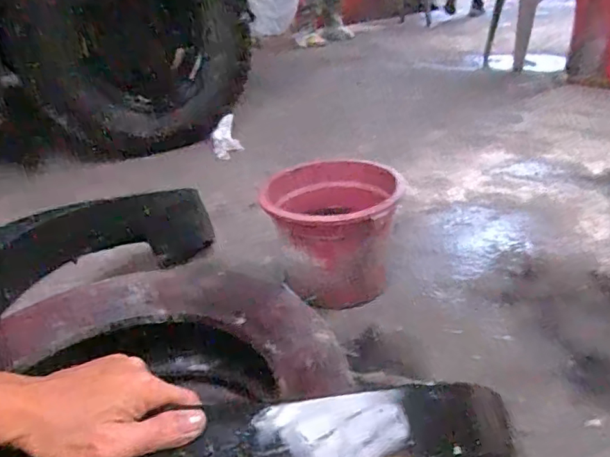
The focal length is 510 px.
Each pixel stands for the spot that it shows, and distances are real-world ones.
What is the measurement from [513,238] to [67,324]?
0.966m

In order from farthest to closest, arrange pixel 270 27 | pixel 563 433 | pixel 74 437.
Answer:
pixel 270 27, pixel 563 433, pixel 74 437

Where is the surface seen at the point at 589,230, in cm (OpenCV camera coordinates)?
(70.5, 0.4, 121.4)

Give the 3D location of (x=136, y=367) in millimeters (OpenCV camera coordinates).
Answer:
(-128, 107, 395)

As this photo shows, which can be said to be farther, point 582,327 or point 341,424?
point 582,327

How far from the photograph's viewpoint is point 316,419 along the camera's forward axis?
361 millimetres

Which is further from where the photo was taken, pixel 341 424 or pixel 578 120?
pixel 578 120

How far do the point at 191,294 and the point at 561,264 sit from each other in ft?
2.622

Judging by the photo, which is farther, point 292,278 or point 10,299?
point 292,278

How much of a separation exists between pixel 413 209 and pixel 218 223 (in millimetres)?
527

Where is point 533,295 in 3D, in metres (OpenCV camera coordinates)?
(0.458, 0.134, 0.987)

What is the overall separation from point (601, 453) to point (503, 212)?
75.6 cm

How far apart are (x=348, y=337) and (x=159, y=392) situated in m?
0.598

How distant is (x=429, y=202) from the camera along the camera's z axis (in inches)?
55.78

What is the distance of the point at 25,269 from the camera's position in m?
0.896

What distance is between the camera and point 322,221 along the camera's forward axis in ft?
2.909

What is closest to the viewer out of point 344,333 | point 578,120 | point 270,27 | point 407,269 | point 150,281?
point 150,281

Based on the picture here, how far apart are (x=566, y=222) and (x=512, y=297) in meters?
0.400

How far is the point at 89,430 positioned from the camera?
34.7 cm

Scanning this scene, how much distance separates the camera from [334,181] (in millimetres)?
1104

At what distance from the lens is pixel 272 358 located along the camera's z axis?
2.150ft

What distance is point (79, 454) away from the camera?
346 millimetres

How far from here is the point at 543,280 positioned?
1027 millimetres
